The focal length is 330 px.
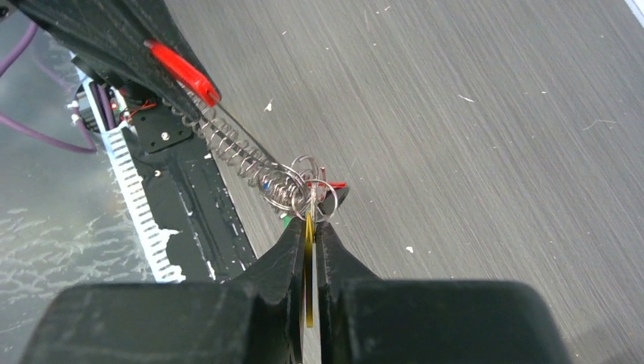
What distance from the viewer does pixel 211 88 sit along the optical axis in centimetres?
12.3

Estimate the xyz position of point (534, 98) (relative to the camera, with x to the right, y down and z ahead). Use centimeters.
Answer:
(32.9, -13.4, 49.4)

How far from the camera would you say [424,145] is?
0.473m

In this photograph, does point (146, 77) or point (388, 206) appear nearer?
point (146, 77)

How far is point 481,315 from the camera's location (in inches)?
1.24

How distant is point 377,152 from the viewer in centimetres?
46.9

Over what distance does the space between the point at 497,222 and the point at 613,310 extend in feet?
0.629

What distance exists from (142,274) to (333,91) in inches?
14.20

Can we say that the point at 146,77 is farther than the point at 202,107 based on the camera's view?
No

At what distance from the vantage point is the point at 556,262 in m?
0.452

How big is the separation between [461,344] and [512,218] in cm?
50.4

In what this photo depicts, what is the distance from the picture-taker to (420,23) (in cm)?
50.8

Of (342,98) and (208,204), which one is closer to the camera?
(208,204)

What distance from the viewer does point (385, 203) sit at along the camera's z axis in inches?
17.95

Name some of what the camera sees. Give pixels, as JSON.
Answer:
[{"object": "yellow key", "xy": [309, 273]}]

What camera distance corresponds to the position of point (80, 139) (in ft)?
1.475

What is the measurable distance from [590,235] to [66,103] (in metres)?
0.764

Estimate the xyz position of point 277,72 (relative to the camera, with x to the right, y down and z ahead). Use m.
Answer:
(-0.059, -0.168, 0.484)
